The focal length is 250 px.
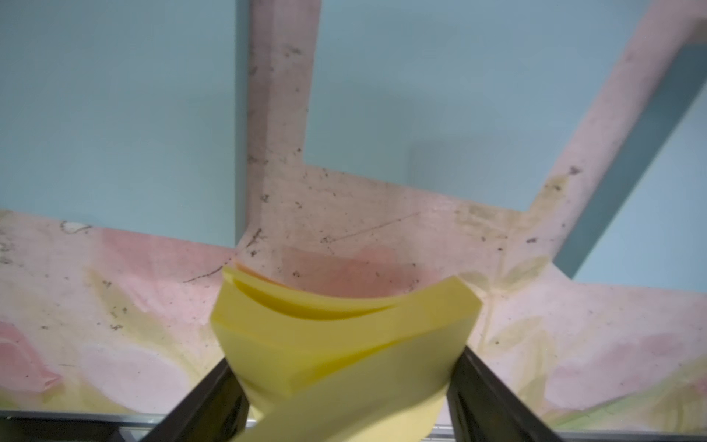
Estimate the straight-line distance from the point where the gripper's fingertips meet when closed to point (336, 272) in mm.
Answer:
31

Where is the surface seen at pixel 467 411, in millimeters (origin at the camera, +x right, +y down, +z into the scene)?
(39, 60, 81)

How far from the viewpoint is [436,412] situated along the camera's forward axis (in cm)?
9.4

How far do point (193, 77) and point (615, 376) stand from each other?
9.85 inches

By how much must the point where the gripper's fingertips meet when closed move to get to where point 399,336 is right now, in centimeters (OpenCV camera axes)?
(1.3, -2.1, -3.1)

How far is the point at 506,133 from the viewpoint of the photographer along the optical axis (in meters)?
0.073

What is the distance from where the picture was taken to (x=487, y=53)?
0.211 feet

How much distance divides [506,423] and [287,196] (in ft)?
0.289

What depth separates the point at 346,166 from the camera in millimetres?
77

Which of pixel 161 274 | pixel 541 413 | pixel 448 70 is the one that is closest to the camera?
pixel 448 70

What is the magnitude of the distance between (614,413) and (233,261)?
0.260m

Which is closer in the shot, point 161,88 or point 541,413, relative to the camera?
point 161,88

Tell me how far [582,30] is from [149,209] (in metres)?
0.134

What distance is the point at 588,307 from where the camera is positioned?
0.121m

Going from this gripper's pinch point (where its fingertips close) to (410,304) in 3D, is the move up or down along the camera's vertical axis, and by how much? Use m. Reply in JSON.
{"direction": "up", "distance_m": 0.027}

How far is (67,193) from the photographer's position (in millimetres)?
80

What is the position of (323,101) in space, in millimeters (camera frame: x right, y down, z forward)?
(-7, -29, 68)

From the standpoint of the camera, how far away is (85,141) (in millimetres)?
73

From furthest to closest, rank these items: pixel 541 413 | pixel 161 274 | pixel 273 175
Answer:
pixel 541 413
pixel 161 274
pixel 273 175

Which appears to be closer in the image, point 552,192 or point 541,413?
point 552,192

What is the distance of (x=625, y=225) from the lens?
87mm

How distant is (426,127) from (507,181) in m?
0.032

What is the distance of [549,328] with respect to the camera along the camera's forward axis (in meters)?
0.128

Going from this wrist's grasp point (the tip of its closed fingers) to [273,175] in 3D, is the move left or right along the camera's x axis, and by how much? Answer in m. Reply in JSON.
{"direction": "left", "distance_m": 0.027}

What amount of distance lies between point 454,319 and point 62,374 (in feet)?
0.707

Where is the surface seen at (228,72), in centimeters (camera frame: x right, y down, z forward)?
(-3.1, -3.5, 6.5)

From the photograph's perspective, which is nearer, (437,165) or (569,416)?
(437,165)
